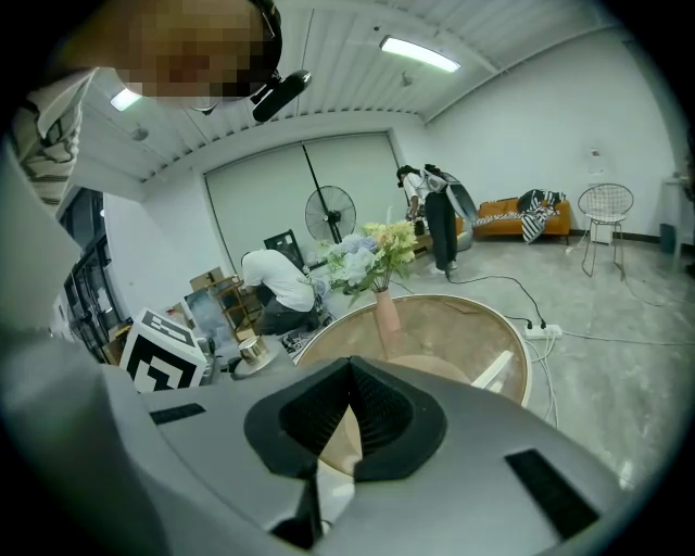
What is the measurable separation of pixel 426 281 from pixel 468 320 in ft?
4.416

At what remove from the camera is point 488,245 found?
6.758 feet

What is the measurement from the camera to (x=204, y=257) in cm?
195.0

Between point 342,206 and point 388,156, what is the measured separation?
1835 millimetres

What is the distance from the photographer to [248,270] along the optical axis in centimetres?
124.4

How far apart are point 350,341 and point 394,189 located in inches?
119.59

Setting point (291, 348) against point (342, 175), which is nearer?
point (291, 348)

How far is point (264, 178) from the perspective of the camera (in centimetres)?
216.1

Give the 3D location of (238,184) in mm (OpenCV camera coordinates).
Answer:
(-1715, -1446, 2055)

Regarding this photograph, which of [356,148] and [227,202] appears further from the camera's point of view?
[356,148]

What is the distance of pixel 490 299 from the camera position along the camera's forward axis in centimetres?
100.8

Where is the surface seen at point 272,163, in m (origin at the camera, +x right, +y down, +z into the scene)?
(-1.220, -1.801, 2.146)

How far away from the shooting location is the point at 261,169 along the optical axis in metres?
2.119

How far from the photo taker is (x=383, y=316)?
46.4cm

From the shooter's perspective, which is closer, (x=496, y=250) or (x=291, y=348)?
(x=291, y=348)

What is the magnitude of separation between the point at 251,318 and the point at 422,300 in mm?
2307

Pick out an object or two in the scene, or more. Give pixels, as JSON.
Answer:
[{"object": "container", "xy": [253, 351]}]

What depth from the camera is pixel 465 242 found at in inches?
86.54
